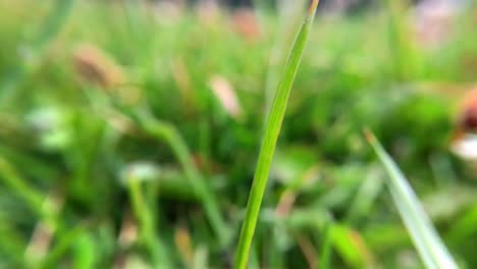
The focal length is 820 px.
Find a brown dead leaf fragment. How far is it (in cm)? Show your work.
Location: (97, 66)
Edge pixels: (74, 51), (123, 83)
Span in pixels = √((123 − 74)² + (83 − 51)²) = 59 px
Physical span ≈ 2.2 cm
Depth = focal length × physical span ÷ span in pixels = 820 × 2.2 ÷ 59 = 30.6 cm
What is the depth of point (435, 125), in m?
0.280
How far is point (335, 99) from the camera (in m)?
0.295
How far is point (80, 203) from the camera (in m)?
0.255
